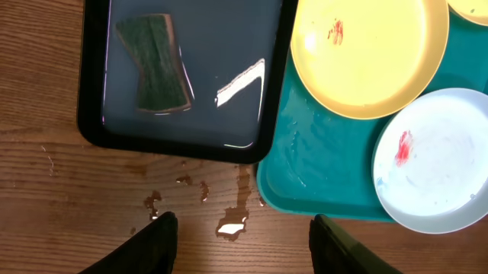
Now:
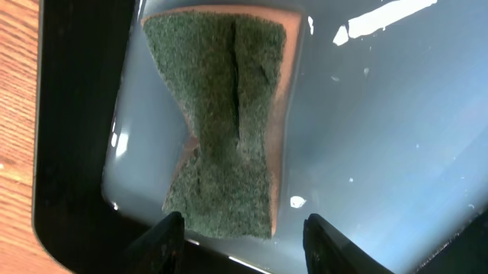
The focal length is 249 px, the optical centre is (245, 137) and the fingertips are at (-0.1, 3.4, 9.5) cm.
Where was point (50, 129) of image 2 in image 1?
[85, 66]
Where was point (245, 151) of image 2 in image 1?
[165, 66]
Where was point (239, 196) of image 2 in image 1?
[168, 85]
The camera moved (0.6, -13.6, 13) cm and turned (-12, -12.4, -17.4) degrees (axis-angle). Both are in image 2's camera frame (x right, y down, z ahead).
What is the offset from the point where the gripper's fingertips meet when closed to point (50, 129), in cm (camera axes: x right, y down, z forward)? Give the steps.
In image 1: (85, 66)
Lens distortion: small
With the camera's turn undone = (85, 66) rotated by (12, 12.4, 17.4) degrees = (176, -22)
Shift in y = -22 − 129 = -151 px
Pixels from centre = -22 − 137 = -159 px
Depth = (focal length × move down − pixels from centre × move ahead) / shift = (249 × (-13.6) − (-159) × 13) / (-151) = (-3386.4 − (-2067)) / (-151) = -1319.4 / (-151) = 8.7 cm
Right of the camera = (x − centre x) × depth / focal length = (50 − 245) × 8.7 / 249 = -6.8 cm
Down from the camera = (y − centre y) × depth / focal length = (129 − 137) × 8.7 / 249 = -0.3 cm
Offset = (right, down, depth) − fingertips = (-6.8, -0.3, 8.7) − (-0.1, 3.4, 9.5) = (-6.7, -3.7, -0.8) cm
Would the fingertips close on that exact spot? no
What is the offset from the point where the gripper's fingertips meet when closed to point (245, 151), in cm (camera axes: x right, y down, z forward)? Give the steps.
In image 1: (165, 66)
Lens distortion: small
With the camera's turn undone = (165, 66) rotated by (12, 12.4, 17.4) degrees = (250, -5)
Shift in y = -5 − 151 = -156 px
Pixels from centre = -5 − 137 = -142 px
Depth = (focal length × move down − pixels from centre × move ahead) / shift = (249 × (-13.6) − (-142) × 13) / (-156) = (-3386.4 − (-1846)) / (-156) = -1540.4 / (-156) = 9.9 cm
Right of the camera = (x − centre x) × depth / focal length = (245 − 245) × 9.9 / 249 = 0.0 cm
Down from the camera = (y − centre y) × depth / focal length = (151 − 137) × 9.9 / 249 = 0.6 cm
Offset = (right, down, depth) − fingertips = (0.0, 0.6, 9.9) − (-0.1, 3.4, 9.5) = (0.1, -2.8, 0.4) cm
Would the fingertips close on that exact spot? no
